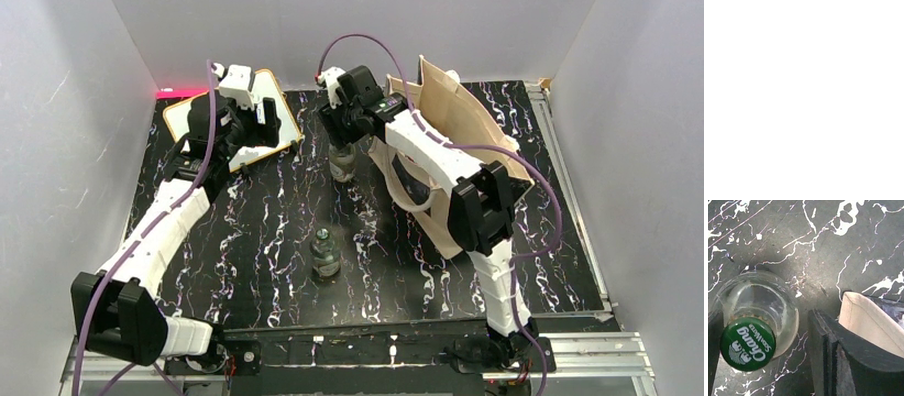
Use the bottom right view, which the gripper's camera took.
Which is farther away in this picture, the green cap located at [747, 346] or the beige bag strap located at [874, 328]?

I'd go with the beige bag strap.

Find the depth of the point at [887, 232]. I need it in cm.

That's 29.9 cm.

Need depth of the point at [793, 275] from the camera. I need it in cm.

29.1 cm, roughly.

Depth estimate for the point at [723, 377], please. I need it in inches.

11.6 in from the camera.

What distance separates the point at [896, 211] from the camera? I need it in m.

0.297 m from the camera.

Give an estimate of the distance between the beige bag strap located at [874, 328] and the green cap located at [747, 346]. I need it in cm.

Around 14.7 cm, point to point.

